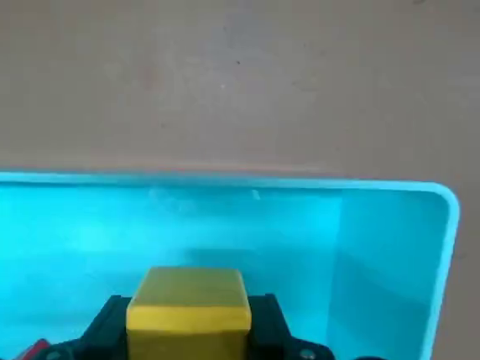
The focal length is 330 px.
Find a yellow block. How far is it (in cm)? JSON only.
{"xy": [188, 322], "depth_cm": 11.4}
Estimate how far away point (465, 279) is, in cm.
25.2
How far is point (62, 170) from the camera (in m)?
0.23
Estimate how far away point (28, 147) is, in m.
0.23
